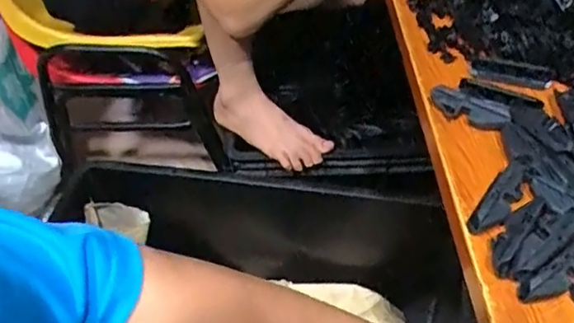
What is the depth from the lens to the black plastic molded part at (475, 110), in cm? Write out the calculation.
Opposite edges: (430, 95), (510, 121)
Actual size across the view ≈ 7.6 cm
Size in the image = sqrt((510 - 430)^2 + (121 - 95)^2) = 84 px
Focal length ≈ 590 px
Distance from the camera = focal length * actual size / size in the image = 590 * 7.6 / 84 = 53.4 cm
